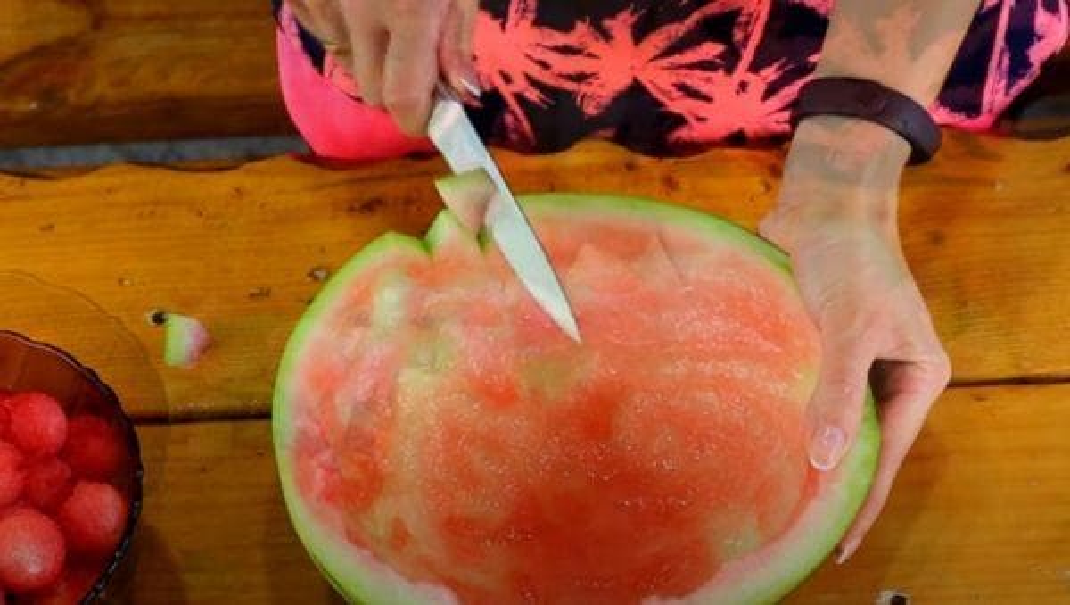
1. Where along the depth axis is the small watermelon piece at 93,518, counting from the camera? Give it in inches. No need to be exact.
34 inches
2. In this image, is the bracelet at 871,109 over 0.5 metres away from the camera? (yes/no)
Yes
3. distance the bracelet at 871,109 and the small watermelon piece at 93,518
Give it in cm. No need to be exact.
37 centimetres
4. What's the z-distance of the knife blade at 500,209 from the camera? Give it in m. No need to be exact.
0.88 metres
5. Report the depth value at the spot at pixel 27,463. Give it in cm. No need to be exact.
86 centimetres
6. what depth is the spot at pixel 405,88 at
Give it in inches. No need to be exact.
36 inches
